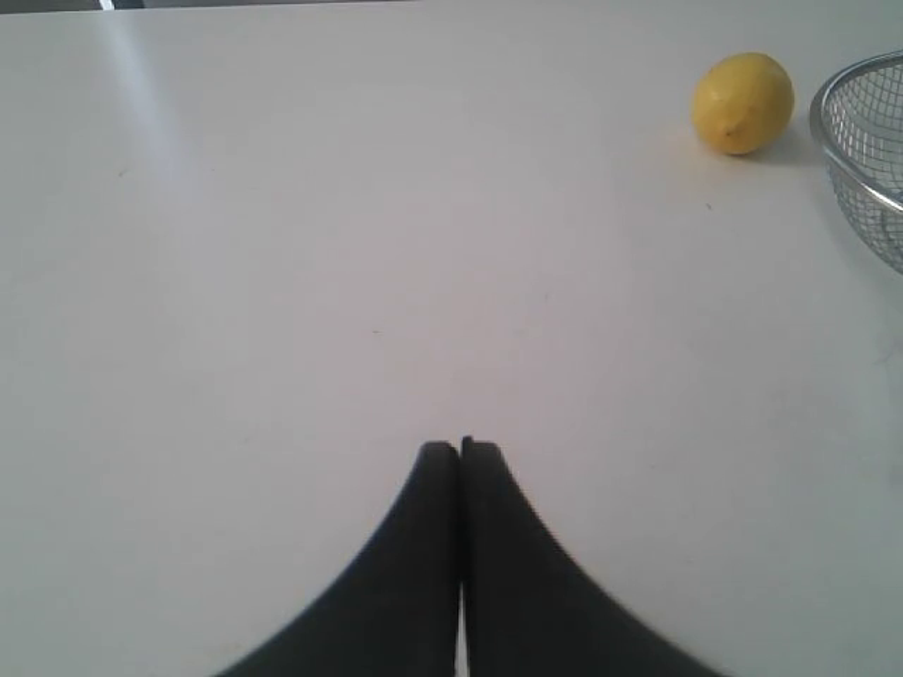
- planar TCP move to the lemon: Right: 154 mm, up: 43 mm.
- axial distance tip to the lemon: 284 mm.
